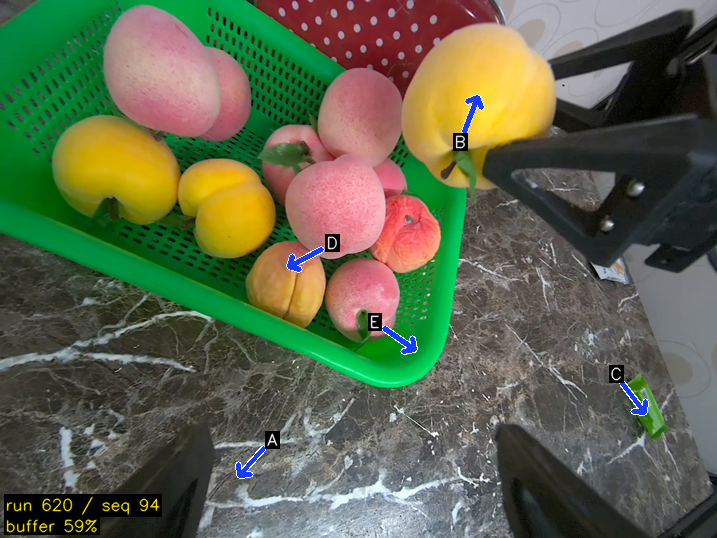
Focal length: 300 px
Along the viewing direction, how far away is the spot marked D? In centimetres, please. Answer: 24.7 centimetres
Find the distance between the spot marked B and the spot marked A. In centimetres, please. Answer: 30.9 centimetres
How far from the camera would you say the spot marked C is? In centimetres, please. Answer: 49.7 centimetres
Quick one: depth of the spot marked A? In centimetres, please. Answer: 25.4 centimetres
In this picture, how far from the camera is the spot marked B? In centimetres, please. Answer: 14.7 centimetres
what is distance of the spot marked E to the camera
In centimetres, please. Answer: 25.8 centimetres
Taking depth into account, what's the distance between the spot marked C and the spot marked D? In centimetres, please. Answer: 61.6 centimetres
